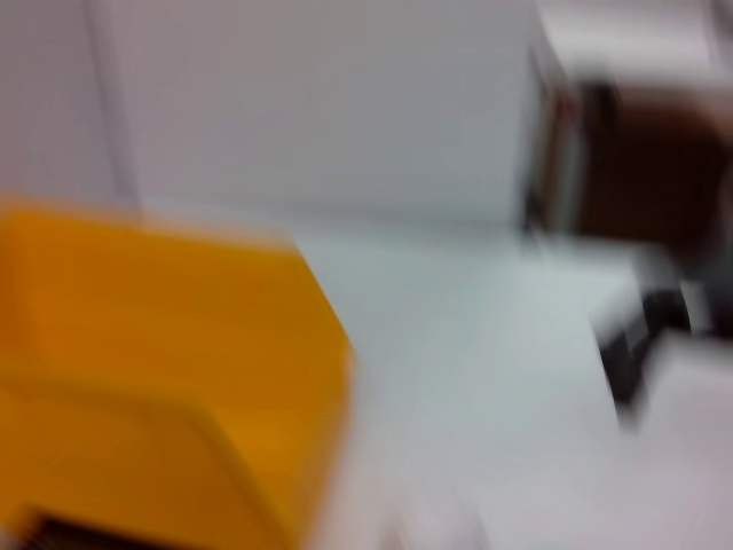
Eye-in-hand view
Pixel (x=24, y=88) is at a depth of 0.568 m.
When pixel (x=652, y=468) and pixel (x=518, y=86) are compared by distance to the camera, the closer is pixel (x=652, y=468).
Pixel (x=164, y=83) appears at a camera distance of 0.693 m.
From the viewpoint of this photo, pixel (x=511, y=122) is 0.683 m away.
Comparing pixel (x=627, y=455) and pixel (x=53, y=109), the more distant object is pixel (x=53, y=109).
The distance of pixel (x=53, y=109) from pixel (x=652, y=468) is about 0.546 m.
